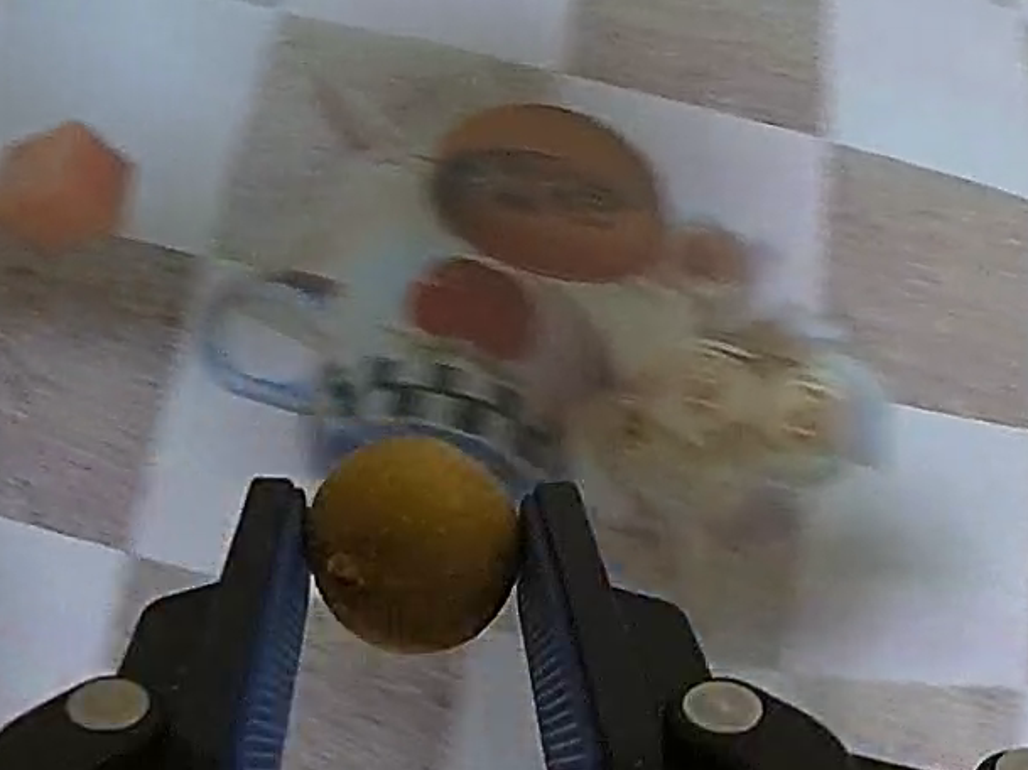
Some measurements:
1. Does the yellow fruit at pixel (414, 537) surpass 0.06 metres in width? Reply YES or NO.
NO.
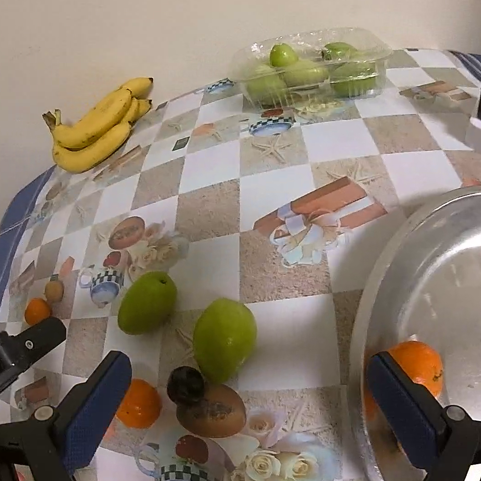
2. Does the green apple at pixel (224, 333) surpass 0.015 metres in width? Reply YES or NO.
YES.
